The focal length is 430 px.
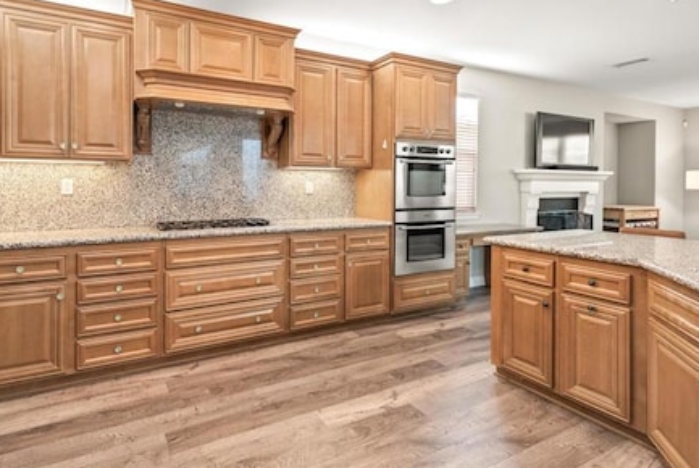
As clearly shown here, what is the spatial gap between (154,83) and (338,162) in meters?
1.69

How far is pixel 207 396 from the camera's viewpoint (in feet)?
8.69

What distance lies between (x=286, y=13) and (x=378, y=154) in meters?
1.50

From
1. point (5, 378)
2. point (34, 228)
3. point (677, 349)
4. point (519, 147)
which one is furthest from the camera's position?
point (519, 147)

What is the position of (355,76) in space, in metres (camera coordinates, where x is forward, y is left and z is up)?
(3.98, -0.05, 1.50)

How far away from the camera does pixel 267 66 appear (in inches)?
131

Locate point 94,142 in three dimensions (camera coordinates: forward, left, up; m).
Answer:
(2.85, 1.76, 0.64)

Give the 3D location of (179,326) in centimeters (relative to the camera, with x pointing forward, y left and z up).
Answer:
(304, 120, -64)

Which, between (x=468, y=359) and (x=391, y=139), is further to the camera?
(x=391, y=139)

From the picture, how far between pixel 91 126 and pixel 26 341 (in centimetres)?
141

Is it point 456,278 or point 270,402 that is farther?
point 456,278

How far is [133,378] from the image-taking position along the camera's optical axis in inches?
113

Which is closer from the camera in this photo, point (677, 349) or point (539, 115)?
point (677, 349)

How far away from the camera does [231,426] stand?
2.34 metres

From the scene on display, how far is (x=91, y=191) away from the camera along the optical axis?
10.3ft

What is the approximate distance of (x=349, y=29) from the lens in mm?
4003

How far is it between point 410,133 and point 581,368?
2.41 meters

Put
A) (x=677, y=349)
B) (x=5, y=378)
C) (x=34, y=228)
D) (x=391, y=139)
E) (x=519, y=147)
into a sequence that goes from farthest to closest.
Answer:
(x=519, y=147) > (x=391, y=139) > (x=34, y=228) > (x=5, y=378) > (x=677, y=349)

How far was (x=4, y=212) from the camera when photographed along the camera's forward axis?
9.36 ft

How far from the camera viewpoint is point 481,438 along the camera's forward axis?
2.30 m

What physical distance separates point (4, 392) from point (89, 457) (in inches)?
38.2

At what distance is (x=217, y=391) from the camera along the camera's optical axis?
2.71 m

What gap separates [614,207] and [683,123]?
2381 millimetres
